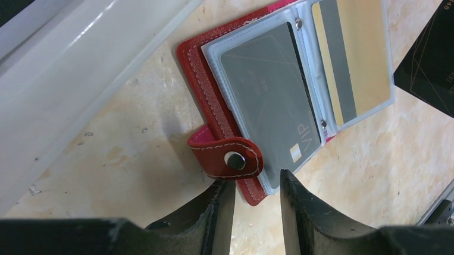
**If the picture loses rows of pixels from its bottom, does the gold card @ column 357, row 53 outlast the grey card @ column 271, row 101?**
yes

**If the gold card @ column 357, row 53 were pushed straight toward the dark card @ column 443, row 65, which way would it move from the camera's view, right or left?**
right

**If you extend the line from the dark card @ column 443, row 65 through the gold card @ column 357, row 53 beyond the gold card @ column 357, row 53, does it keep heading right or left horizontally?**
left

